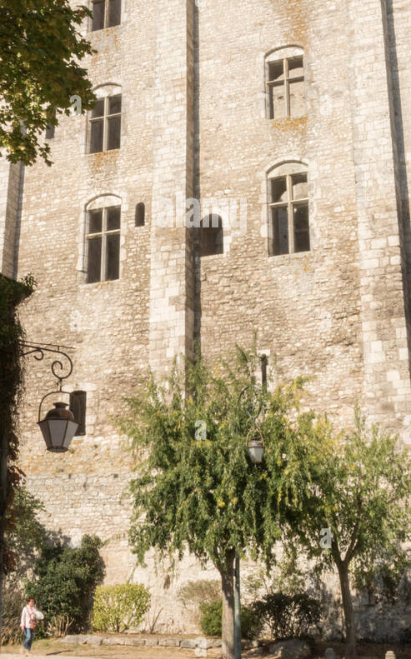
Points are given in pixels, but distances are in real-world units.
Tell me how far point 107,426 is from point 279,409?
712 centimetres

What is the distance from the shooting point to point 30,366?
2549cm

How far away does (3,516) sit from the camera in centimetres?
833

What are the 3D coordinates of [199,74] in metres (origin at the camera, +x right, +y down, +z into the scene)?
(-0.17, -7.49, 25.67)

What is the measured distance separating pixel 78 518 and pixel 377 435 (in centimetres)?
851

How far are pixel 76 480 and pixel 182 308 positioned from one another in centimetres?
530

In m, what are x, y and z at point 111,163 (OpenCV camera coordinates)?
(-2.79, -4.91, 26.12)

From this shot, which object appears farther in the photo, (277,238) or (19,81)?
(277,238)

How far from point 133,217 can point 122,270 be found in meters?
1.56

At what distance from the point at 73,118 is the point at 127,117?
2.00 metres

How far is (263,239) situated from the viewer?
23529 millimetres

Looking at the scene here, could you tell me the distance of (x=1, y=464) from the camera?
8.45 m

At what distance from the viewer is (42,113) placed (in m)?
10.2

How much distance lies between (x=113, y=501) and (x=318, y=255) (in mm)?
8139

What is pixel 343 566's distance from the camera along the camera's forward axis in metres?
18.1

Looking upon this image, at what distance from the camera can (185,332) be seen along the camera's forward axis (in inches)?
912

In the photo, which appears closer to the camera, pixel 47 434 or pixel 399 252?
pixel 47 434

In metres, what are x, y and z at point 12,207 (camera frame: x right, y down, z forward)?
(-5.88, -3.72, 26.88)

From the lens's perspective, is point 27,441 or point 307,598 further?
point 27,441

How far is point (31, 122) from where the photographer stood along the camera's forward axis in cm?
951

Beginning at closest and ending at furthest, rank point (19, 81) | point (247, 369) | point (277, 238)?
point (19, 81)
point (247, 369)
point (277, 238)

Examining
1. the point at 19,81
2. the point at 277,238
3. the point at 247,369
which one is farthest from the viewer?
the point at 277,238

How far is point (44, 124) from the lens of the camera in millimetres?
9755
